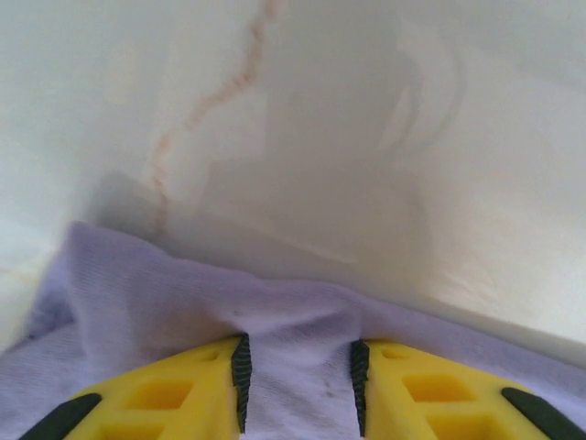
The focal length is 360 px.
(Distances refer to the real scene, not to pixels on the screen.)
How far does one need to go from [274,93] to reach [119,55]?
0.108 ft

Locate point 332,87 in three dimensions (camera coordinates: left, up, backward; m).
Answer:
(-0.008, 0.027, -0.073)

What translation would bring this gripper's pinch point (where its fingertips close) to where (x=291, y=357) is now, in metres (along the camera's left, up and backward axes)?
(0.002, -0.003, -0.005)

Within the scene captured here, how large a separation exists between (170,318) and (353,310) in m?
0.046

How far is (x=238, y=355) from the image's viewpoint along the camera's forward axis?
0.083 meters

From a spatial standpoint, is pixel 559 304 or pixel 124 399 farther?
pixel 559 304

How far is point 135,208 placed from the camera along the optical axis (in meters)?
0.086

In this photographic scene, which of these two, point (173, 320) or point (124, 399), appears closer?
point (124, 399)

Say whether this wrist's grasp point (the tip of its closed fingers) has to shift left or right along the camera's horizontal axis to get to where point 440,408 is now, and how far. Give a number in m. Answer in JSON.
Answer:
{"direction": "right", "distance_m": 0.022}

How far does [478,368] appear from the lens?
0.310 feet

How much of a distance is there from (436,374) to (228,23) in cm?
8.0

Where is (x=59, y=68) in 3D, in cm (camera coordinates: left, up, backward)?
(5.0, 3.2, -7.6)

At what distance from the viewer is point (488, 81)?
0.071 metres

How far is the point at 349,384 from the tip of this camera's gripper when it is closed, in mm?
21

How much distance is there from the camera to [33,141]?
0.269 feet

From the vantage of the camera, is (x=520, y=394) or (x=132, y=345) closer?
(x=520, y=394)

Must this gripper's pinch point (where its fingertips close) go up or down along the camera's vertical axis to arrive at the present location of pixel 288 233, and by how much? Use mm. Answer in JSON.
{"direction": "up", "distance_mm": 32}

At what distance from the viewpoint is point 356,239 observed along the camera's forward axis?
86mm

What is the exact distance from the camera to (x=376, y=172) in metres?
0.079

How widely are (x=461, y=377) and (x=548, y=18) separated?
2.72 inches

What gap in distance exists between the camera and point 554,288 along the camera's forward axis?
0.087 m

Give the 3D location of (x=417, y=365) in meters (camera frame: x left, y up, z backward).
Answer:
(-0.025, -0.030, -0.073)

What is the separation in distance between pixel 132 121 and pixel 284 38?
0.037 m

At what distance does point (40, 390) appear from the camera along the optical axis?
3.73 inches

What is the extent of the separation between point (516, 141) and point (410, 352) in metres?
0.050
